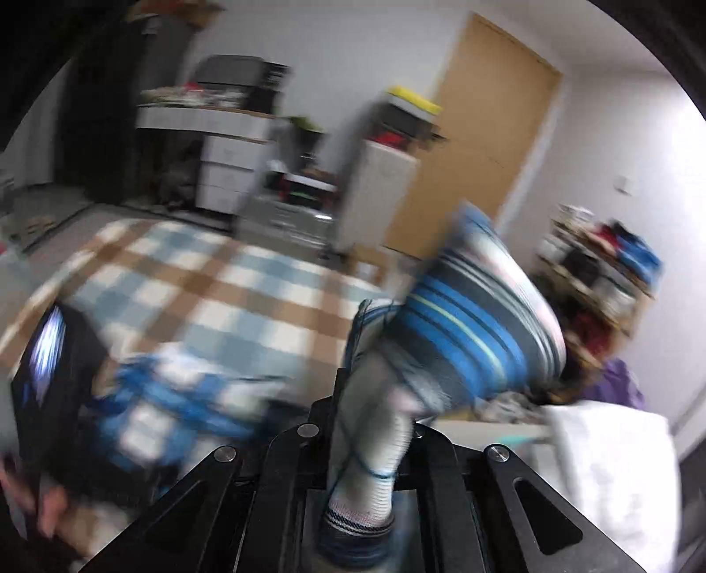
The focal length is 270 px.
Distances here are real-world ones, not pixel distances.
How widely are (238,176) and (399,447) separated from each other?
156.3 centimetres

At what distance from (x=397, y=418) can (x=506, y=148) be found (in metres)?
2.220

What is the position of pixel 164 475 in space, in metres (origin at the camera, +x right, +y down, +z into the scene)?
(-0.191, 0.165, 0.172)

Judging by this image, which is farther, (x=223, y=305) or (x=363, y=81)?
(x=363, y=81)

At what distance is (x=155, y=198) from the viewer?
130.8 centimetres

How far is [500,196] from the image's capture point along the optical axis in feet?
5.930

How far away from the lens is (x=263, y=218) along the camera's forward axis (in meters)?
1.179

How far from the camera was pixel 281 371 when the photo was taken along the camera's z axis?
0.355m

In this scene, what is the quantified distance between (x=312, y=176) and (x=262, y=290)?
122.1 cm

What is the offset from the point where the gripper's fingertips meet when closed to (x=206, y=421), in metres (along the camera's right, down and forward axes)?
(-0.168, 0.088, 0.110)

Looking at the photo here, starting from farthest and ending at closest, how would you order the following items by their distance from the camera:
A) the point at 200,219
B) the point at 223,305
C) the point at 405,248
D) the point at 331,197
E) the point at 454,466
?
the point at 405,248
the point at 200,219
the point at 331,197
the point at 223,305
the point at 454,466

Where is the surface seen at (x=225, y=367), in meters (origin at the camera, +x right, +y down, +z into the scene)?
(-0.179, 0.082, 0.320)

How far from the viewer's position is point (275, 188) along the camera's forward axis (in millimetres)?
1231

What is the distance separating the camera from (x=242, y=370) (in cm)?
33.0

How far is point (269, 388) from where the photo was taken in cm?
31.9

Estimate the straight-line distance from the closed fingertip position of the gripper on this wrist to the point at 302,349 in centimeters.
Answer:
28.9

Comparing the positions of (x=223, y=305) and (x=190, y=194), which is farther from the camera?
(x=190, y=194)

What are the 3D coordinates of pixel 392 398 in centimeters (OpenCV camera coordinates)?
(0.8, 2.4, 6.8)

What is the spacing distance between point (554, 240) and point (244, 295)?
1.333 meters

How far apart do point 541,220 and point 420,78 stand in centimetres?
127.3

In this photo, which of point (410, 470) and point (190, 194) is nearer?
point (410, 470)

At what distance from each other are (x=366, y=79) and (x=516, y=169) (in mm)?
1292

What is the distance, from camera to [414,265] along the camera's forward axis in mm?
1967

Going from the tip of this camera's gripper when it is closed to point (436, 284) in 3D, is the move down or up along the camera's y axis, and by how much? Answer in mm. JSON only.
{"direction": "up", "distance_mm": 42}

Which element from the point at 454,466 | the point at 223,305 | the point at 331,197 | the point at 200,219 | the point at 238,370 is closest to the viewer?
the point at 454,466

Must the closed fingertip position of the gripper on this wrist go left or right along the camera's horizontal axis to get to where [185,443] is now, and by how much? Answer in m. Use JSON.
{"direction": "left", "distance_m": 0.183}

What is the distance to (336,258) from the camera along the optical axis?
153.5 centimetres
